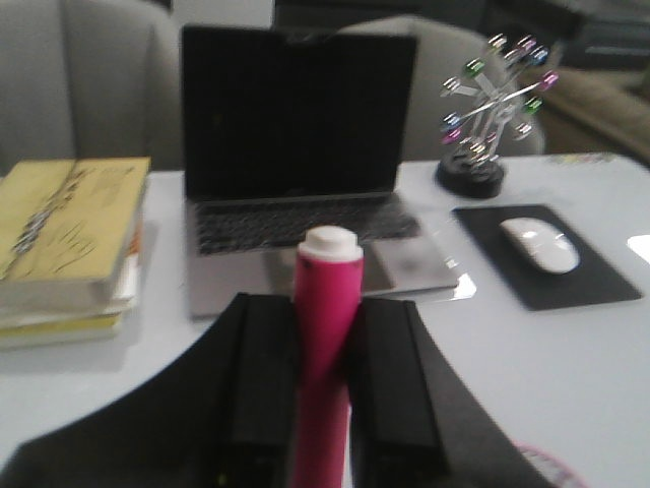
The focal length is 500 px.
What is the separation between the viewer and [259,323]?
0.335 feet

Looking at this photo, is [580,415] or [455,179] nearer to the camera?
[580,415]

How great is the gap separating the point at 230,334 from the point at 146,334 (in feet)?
1.382

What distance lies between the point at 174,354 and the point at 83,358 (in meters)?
0.078

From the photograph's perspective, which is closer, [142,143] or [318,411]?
[318,411]

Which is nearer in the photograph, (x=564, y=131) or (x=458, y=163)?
(x=458, y=163)

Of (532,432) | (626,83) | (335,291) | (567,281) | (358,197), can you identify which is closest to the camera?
(335,291)

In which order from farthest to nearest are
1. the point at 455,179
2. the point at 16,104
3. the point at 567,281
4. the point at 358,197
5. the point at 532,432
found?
1. the point at 16,104
2. the point at 455,179
3. the point at 358,197
4. the point at 567,281
5. the point at 532,432

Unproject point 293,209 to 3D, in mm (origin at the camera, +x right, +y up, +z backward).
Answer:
(-45, 16, -675)

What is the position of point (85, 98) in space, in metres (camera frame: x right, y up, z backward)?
(-0.458, 0.235, -0.958)

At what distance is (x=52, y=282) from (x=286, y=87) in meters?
0.360

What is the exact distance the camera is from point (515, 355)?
50.4 centimetres

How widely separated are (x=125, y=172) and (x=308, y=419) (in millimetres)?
539

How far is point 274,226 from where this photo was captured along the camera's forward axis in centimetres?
63.6

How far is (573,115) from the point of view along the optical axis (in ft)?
5.198

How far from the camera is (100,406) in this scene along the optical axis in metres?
0.410

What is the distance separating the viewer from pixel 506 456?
0.229 ft

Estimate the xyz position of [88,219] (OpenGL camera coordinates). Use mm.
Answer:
(-240, 3, -508)

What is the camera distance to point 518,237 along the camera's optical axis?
0.651 metres

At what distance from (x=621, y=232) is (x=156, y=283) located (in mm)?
648

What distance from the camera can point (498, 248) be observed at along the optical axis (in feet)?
2.173

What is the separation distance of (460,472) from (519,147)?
0.990 m

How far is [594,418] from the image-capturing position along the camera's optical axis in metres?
0.450
